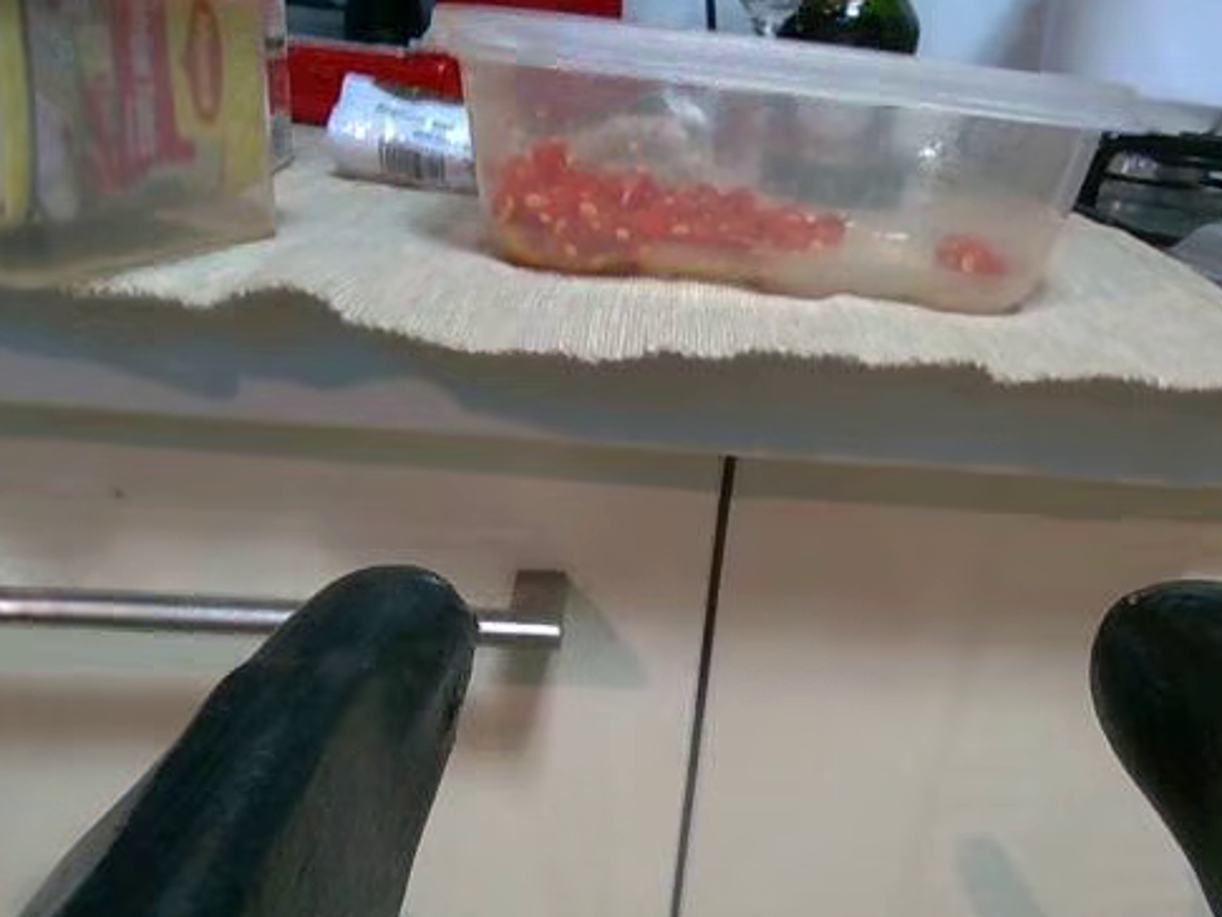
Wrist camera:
To spot the dark bottle at (860,6) near the beginning of an edge-to-edge sweep of the photo, should the sweep begin at the left or right edge? -> right
Moving the dark bottle at (860,6) which way, left or right, would make it less off-centre in the picture? -> left
